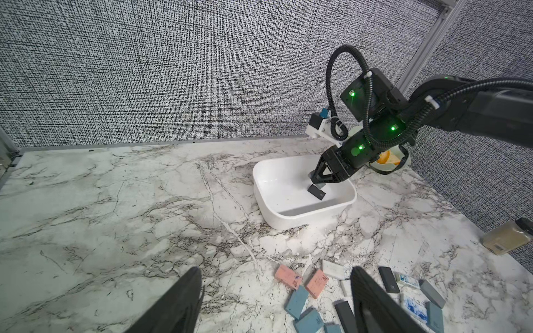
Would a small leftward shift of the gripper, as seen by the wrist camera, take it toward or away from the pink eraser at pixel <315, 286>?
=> away from
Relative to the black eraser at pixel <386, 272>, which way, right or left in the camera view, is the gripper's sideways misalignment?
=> left
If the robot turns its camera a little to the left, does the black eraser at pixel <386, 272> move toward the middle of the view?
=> no
